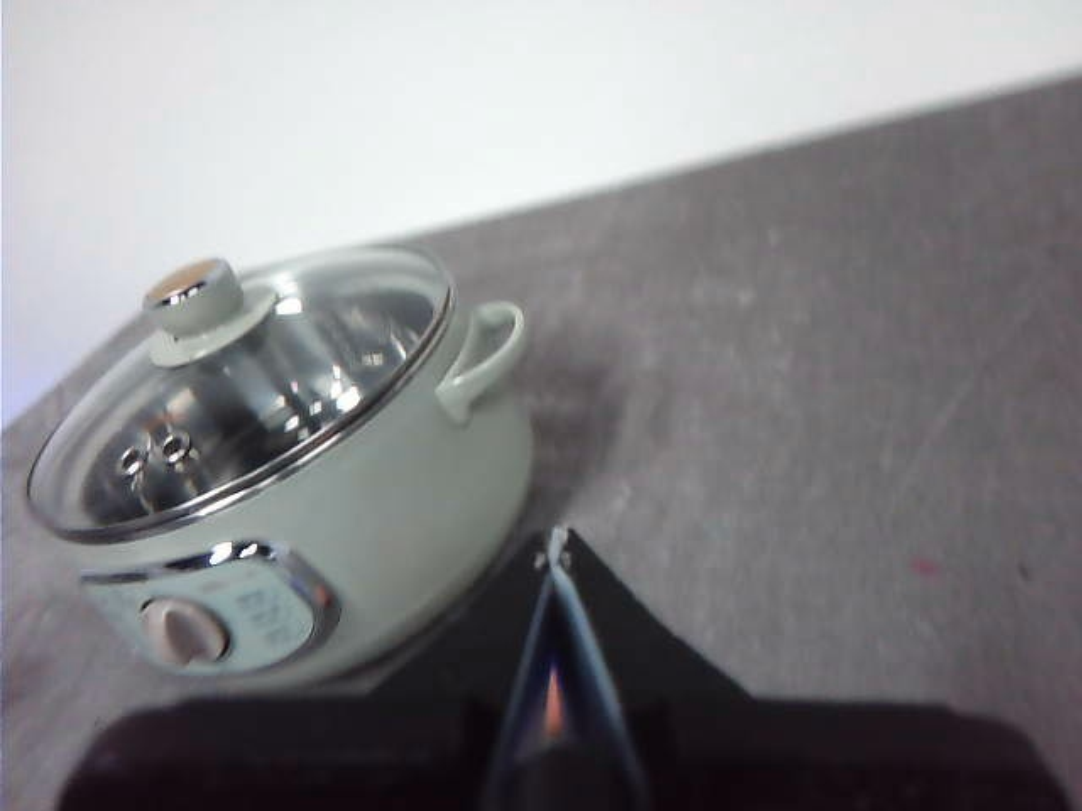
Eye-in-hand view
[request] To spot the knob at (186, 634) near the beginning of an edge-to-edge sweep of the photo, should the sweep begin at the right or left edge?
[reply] Left
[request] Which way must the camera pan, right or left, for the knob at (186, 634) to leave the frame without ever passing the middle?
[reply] Right
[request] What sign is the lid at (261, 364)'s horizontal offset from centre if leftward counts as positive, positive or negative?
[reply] Positive
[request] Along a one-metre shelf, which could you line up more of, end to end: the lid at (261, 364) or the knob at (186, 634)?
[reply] The knob
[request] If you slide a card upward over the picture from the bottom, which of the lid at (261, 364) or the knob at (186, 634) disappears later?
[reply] The lid
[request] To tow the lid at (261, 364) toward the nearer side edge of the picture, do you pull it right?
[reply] No
